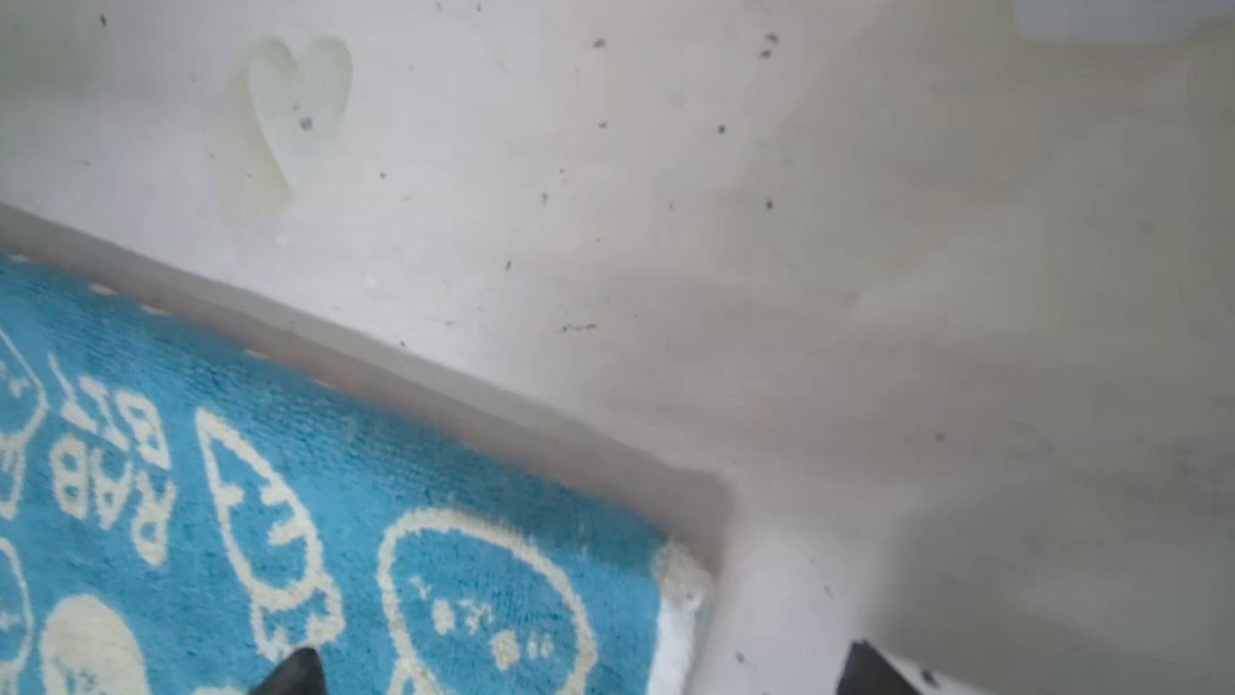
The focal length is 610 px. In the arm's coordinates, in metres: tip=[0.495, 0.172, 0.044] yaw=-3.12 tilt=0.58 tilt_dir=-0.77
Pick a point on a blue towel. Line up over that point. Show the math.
Blue towel: at (186, 516)
Going straight down, the gripper lands at: (623, 613)
Error right in the picture: about -0.120 m
Error up in the picture: about 0.001 m
Picture right, in the arm's axes = (cos(yaw), sin(yaw)) = (cos(-3.12), sin(-3.12)) = (-1.000, -0.022)
Picture up, in the arm's axes = (-sin(yaw), cos(yaw)) = (0.022, -1.000)
Move = error right * picture right + error up * picture up = -0.120 * (-1.000, -0.022) + 0.001 * (0.022, -1.000) = (0.120, 0.002) m
Target = tip + move = (0.495, 0.172) + (0.120, 0.002) = (0.615, 0.174) m
Length of the move = sqrt(0.120^2 + 0.002^2) = 0.120 m
Lined up before the move (within 0.02 m)? 0.120 >= 0.02, so no
